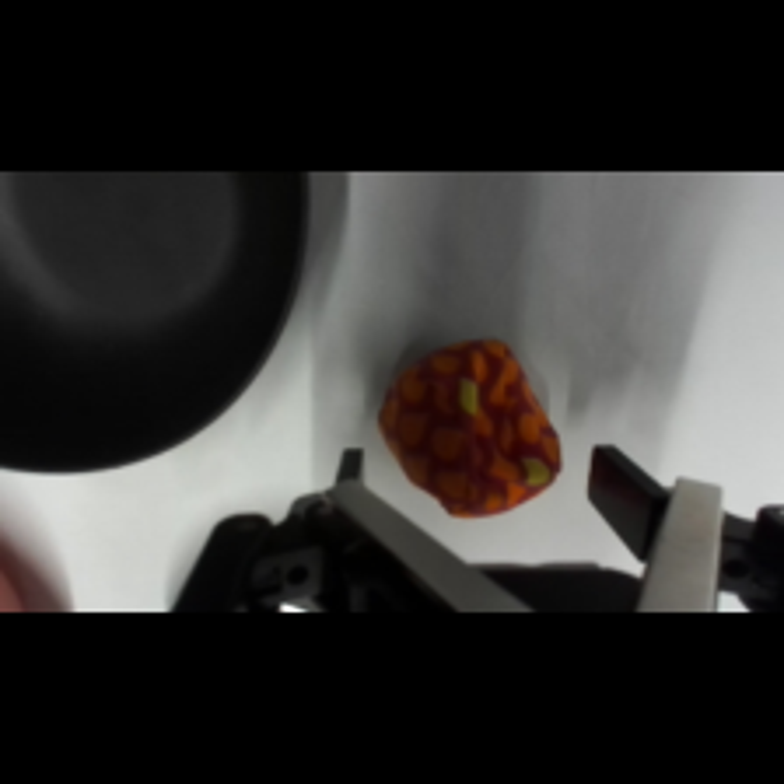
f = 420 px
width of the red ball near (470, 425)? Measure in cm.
Around 5.2 centimetres.
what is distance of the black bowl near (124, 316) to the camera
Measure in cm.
Around 17.3 centimetres.
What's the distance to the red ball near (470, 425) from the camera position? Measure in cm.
Around 14.2 centimetres.
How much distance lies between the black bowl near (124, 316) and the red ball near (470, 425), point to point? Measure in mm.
Around 146 millimetres.
